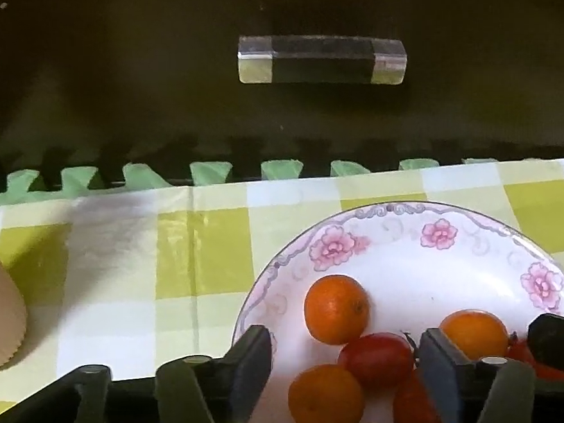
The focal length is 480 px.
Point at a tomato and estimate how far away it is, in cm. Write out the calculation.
Pixel: (380, 360)
Endpoints: (371, 333), (381, 390)
Apparent span = √((381 - 371)² + (390 - 333)²) = 58 px
Real span ≈ 2.5 cm
Distance = focal length × real span / apparent span = 480 × 2.5 / 58 = 20.7 cm
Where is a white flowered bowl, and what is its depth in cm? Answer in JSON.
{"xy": [426, 261], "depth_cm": 25.6}
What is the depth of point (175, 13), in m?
0.218
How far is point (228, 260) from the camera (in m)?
0.257
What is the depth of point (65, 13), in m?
0.203
